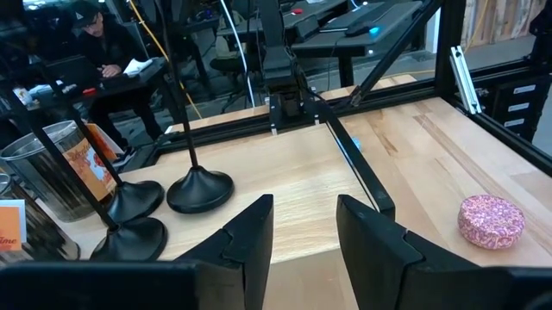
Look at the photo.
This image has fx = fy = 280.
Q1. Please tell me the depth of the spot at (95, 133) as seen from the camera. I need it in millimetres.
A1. 324 mm

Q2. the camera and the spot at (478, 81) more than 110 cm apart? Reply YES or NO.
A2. NO

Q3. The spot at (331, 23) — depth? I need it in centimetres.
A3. 129.7 cm

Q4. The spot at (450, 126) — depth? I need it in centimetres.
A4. 57.6 cm

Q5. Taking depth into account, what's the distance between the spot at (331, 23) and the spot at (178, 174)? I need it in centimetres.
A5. 120.5 cm

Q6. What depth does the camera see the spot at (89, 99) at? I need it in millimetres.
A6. 1942 mm

